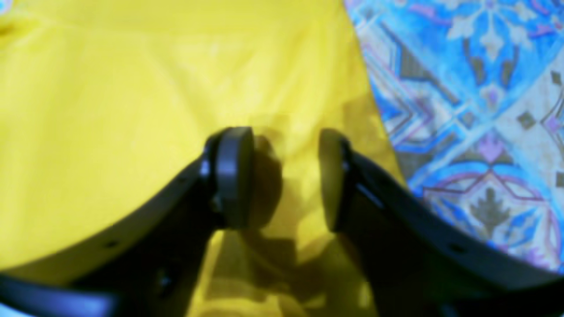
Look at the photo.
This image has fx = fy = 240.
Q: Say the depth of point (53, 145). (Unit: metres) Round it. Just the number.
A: 0.13
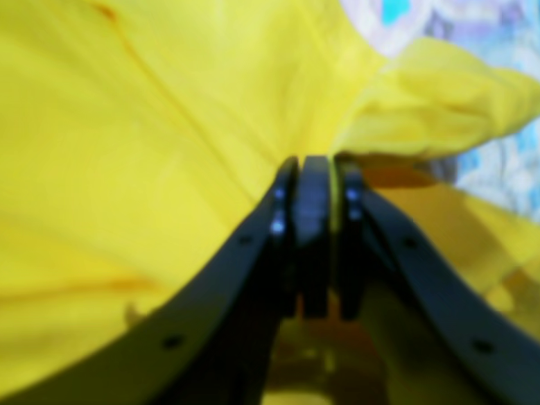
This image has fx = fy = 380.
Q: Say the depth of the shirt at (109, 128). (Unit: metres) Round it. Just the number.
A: 0.15
